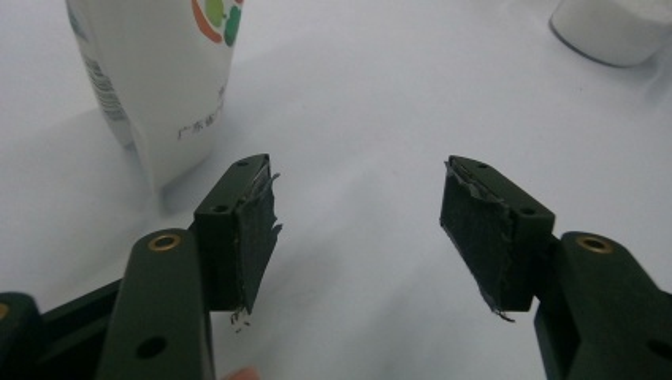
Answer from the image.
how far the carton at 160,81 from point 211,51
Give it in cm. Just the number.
2.4
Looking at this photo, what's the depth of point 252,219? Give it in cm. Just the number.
8.4
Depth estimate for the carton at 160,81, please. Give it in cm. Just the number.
10.3
